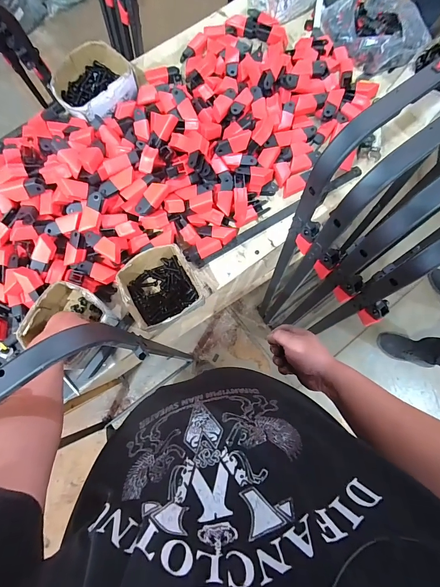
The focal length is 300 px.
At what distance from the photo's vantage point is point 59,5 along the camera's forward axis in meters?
1.883

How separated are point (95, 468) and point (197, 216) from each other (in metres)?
0.511

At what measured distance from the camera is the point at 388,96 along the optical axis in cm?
41.9

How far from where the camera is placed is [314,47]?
804 mm

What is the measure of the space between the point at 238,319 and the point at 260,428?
1.175m

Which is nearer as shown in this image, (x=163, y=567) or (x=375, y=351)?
(x=163, y=567)

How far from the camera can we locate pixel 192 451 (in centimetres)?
28.5

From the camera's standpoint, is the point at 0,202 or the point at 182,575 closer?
the point at 182,575

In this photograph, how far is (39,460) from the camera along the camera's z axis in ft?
1.111

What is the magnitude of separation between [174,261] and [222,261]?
113 mm

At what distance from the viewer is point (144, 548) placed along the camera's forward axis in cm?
19.0

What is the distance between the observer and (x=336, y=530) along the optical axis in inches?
7.96

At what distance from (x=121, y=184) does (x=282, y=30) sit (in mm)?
639

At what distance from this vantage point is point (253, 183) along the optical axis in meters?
0.696

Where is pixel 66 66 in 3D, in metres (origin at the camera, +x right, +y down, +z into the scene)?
(-0.367, -0.541, 0.697)

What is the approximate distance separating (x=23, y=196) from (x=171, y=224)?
0.308 meters

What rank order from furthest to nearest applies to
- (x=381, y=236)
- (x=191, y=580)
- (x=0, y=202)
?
(x=0, y=202), (x=381, y=236), (x=191, y=580)

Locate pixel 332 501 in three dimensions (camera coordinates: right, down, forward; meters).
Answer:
(0.083, 0.153, 0.222)

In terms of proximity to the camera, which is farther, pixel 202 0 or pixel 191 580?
pixel 202 0

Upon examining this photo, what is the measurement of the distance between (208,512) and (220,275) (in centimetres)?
49.8

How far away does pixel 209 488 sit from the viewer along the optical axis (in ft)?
0.839

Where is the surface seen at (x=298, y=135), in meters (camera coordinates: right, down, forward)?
(0.195, -0.397, 0.753)

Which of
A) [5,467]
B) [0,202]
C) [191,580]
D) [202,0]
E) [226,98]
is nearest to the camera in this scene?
[191,580]
